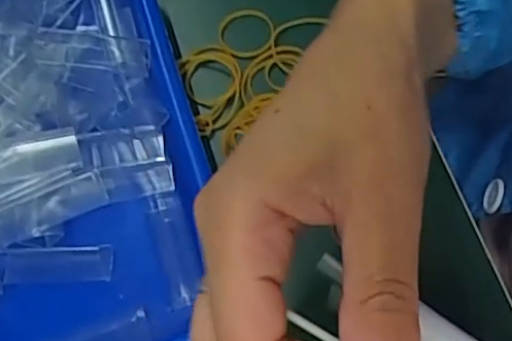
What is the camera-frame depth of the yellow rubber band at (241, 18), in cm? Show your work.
Opposite edges: (217, 33), (275, 33)
True size across the view ≈ 3.3 cm
Apparent size = 275 - 217 = 58 px
Focal length ≈ 610 px
Distance = focal length * true size / apparent size = 610 * 3.3 / 58 = 34.7 cm
